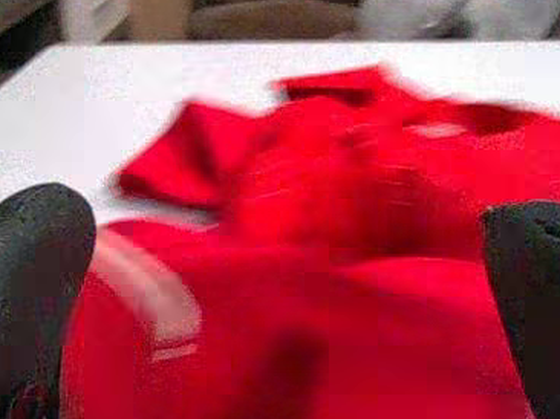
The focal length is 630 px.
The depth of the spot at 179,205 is 38.4 cm.
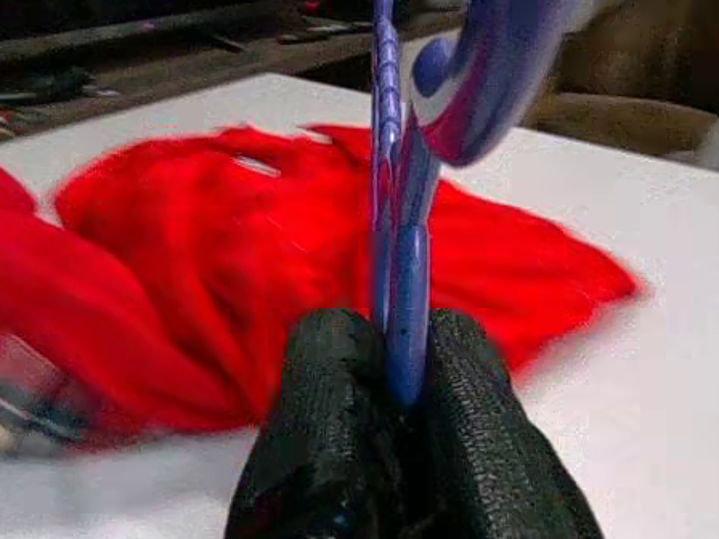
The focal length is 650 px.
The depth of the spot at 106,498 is 25.0 cm.
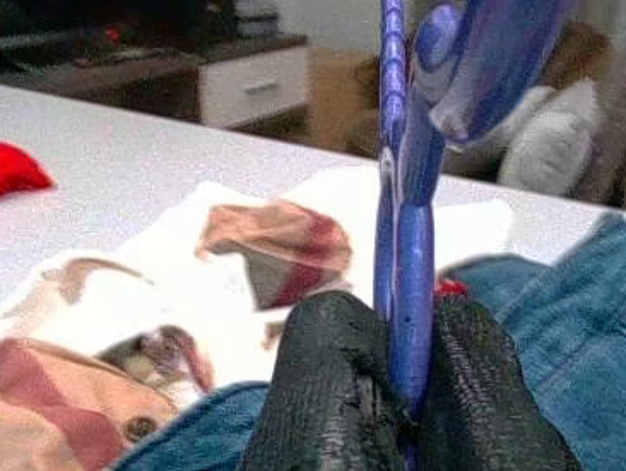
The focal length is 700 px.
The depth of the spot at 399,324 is 8.1 cm.
